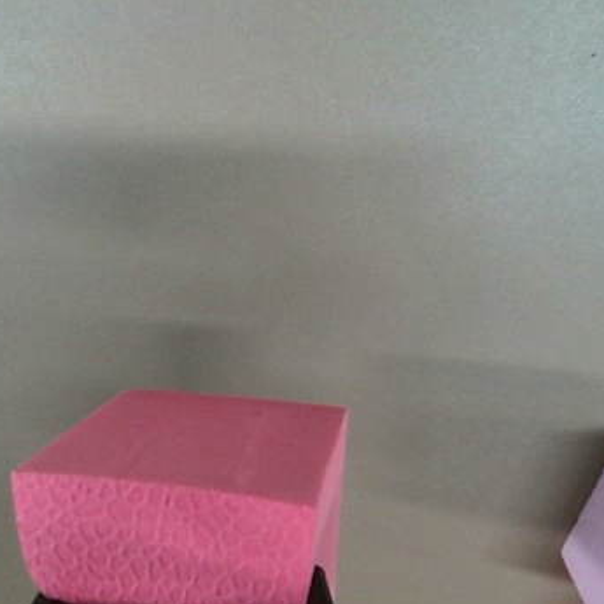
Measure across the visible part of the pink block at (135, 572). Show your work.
True span ≈ 5.5 cm
Edges: (26, 563), (307, 588)
Span in the image = √((307 - 26)² + (588 - 563)²) = 282 px
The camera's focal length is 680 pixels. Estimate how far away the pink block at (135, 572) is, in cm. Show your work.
Depth = focal length · true span / span in the image = 680 · 5.5 / 282 = 13.3 cm
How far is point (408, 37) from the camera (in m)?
0.234
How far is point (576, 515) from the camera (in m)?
0.271
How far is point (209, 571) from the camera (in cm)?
12.3
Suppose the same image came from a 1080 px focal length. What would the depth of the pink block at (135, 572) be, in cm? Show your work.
Depth = focal length · true span / span in the image = 1080 · 5.5 / 282 = 21.1 cm
